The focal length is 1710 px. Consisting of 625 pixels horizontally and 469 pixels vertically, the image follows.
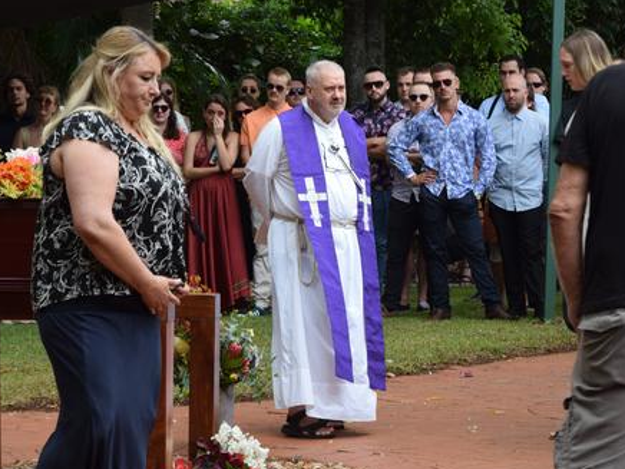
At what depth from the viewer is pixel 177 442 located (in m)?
8.79

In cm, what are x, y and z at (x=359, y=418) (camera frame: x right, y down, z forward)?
(25, 100, 936)

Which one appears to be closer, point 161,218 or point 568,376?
point 161,218

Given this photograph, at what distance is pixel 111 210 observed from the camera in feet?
18.7

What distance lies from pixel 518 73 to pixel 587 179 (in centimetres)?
1069

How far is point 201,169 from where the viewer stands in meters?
15.7

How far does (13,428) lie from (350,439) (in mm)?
1857

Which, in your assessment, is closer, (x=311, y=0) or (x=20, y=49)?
(x=20, y=49)

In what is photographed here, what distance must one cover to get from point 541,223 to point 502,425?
6.26m

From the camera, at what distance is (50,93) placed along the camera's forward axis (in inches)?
583

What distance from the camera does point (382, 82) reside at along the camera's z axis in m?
15.9

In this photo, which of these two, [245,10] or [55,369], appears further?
[245,10]

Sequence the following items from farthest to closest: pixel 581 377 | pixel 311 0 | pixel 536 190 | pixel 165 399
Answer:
pixel 311 0 → pixel 536 190 → pixel 165 399 → pixel 581 377

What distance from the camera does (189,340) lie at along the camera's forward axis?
7.89 metres

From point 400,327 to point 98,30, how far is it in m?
7.45

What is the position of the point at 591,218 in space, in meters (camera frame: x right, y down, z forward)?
(0.83, -0.05, 5.11)

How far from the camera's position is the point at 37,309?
19.2ft

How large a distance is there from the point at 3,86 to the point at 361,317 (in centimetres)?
687

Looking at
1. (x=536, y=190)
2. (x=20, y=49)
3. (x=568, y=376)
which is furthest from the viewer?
(x=20, y=49)

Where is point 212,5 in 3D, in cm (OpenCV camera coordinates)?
(-161, -370, 2760)

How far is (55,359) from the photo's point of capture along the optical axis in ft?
19.1

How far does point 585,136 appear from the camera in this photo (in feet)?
16.5

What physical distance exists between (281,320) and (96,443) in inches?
149
